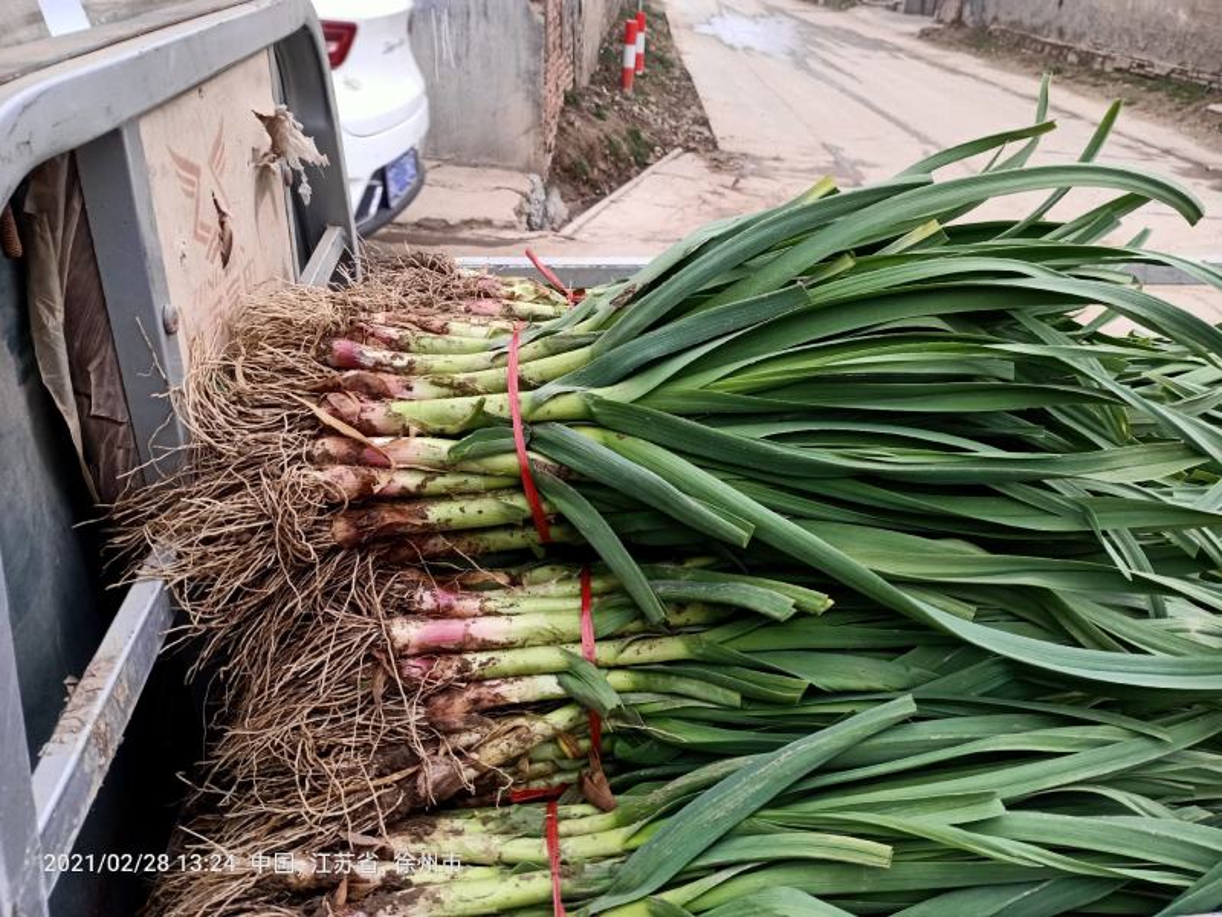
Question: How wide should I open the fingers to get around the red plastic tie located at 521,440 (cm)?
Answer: 0.8 cm.

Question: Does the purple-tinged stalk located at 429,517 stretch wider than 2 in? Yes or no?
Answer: No.

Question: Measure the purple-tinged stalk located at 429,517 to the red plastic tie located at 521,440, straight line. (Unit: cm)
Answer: 9.3 cm.

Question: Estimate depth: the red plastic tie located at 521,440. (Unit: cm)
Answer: 116.2 cm.

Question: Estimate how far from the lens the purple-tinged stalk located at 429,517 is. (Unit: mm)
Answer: 1164 mm.

